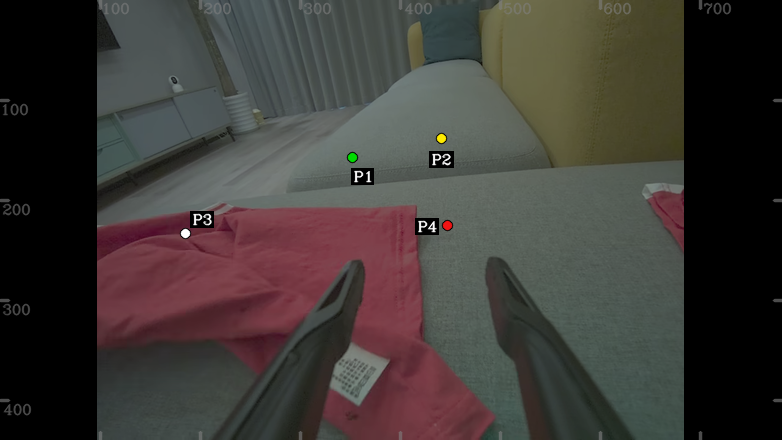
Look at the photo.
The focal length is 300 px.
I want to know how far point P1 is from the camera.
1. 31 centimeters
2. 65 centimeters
2.

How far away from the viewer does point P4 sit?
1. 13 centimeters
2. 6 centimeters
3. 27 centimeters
3.

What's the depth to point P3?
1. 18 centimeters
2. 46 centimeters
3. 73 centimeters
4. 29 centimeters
4.

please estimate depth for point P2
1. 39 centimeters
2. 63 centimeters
2.

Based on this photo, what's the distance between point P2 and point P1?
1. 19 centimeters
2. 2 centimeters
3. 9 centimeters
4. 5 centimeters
1.

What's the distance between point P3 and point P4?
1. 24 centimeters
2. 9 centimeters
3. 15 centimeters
1.

